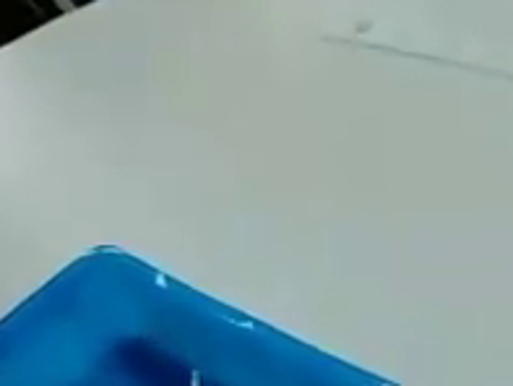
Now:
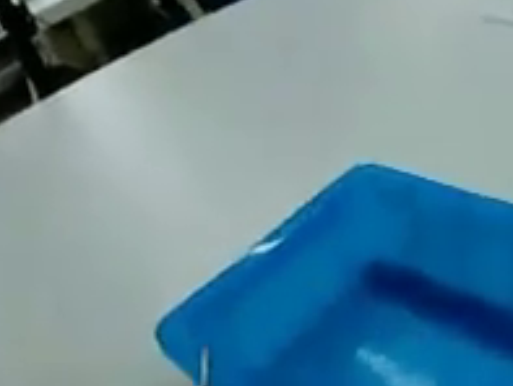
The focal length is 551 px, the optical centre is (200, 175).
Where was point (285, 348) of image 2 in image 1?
out of view
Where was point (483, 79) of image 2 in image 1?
[303, 109]
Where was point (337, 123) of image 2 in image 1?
[139, 160]
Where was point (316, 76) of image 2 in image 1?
[133, 100]
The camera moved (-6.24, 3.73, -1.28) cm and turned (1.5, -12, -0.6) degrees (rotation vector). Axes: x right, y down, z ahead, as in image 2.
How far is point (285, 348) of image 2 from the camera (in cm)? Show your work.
Same point in image 1: out of view, so can't triangulate
Depth by eye ~ 22.1 cm
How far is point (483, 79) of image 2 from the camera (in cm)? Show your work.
Same point in image 1: (303, 109)
Lens distortion: too large to triangulate
Depth by eye ~ 37.3 cm
